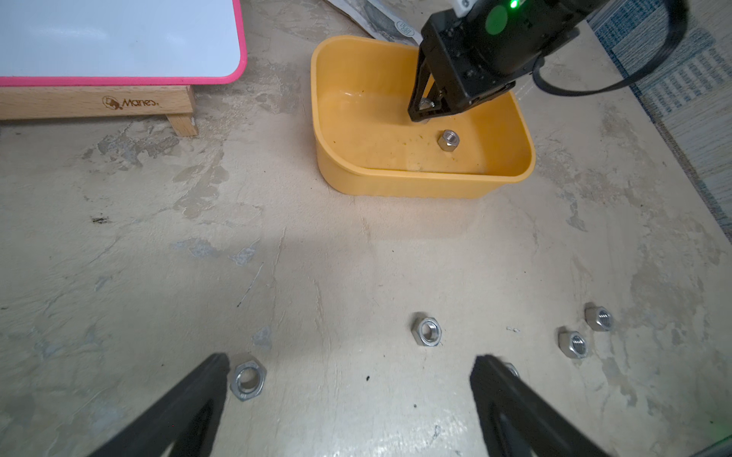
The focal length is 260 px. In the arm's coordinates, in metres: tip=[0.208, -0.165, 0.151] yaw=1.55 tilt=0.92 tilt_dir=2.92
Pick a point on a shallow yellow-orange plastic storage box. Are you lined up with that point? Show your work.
Shallow yellow-orange plastic storage box: pixel (379, 153)
Where the gripper would land if lowered straight down: (316, 356)
Gap right in the image ≈ 0.061 m
Gap up in the image ≈ 0.203 m
Image right, in the arm's axes = (cos(yaw), sin(yaw)) = (cos(1.55), sin(1.55)) = (0.021, 1.000)
Image up, in the arm's axes = (-sin(yaw), cos(yaw)) = (-1.000, 0.021)
Move = gap right × image right + gap up × image up = 0.061 × (0.021, 1.000) + 0.203 × (-1.000, 0.021) = (-0.202, 0.065) m
Target = tip + move = (0.208, -0.165) + (-0.202, 0.065) = (0.006, -0.100) m
Distance to move = √((-0.202)² + 0.065²) = 0.212 m
Lined up (within 0.02 m)? 0.212 ≥ 0.02, so no
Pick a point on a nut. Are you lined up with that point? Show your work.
Nut: pixel (573, 345)
Where the gripper would land if lowered straight down: (316, 356)
Gap right in the image ≈ 0.275 m
Gap up in the image ≈ 0.008 m
Image right, in the arm's axes = (cos(yaw), sin(yaw)) = (cos(1.55), sin(1.55)) = (0.021, 1.000)
Image up, in the arm's axes = (-sin(yaw), cos(yaw)) = (-1.000, 0.021)
Move = gap right × image right + gap up × image up = 0.275 × (0.021, 1.000) + 0.008 × (-1.000, 0.021) = (-0.002, 0.275) m
Target = tip + move = (0.208, -0.165) + (-0.002, 0.275) = (0.206, 0.110) m
Distance to move = √((-0.002)² + 0.275²) = 0.275 m
Lined up (within 0.02 m)? 0.275 ≥ 0.02, so no
